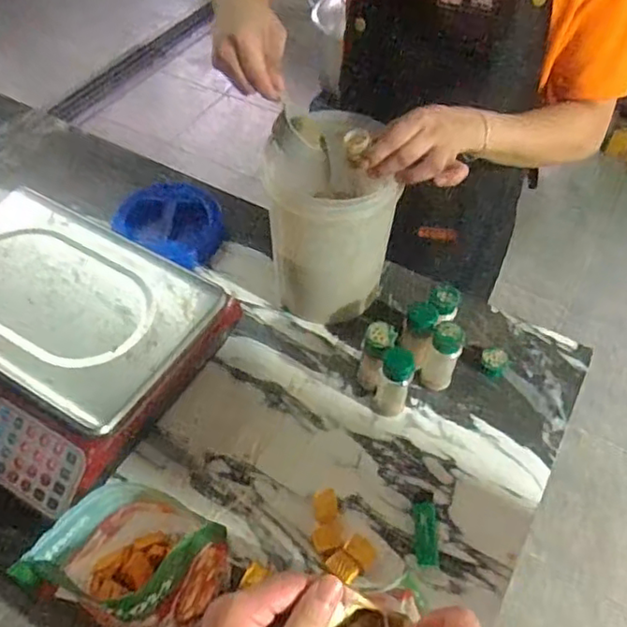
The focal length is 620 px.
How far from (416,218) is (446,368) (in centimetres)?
30.2

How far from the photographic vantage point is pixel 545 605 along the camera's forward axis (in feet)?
4.66

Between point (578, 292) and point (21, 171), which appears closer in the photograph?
point (21, 171)

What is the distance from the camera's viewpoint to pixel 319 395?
781mm

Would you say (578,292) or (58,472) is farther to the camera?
(578,292)

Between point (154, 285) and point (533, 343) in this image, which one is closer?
point (154, 285)

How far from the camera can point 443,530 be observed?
0.68 metres

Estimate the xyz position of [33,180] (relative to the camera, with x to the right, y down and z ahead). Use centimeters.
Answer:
(-50.0, -23.8, 110.5)

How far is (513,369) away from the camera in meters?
0.83

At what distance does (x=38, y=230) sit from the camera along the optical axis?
799mm

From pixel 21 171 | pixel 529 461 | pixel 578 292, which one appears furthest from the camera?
pixel 578 292

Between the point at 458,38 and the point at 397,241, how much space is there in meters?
0.32

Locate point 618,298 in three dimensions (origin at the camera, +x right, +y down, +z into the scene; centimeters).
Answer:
(113.1, -5.4, 230.1)

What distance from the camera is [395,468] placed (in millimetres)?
726

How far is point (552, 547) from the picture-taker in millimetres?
1540

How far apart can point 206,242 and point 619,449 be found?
4.500 feet

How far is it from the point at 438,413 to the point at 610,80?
1.602 feet

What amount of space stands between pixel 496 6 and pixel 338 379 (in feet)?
1.66

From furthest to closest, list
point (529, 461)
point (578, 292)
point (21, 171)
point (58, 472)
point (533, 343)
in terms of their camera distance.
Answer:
1. point (578, 292)
2. point (21, 171)
3. point (533, 343)
4. point (529, 461)
5. point (58, 472)

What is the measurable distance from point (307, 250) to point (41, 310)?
1.048 ft

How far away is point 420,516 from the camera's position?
67.5 cm

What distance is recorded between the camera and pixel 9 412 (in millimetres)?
671

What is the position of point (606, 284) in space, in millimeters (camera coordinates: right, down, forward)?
(1124, -109, 2375)
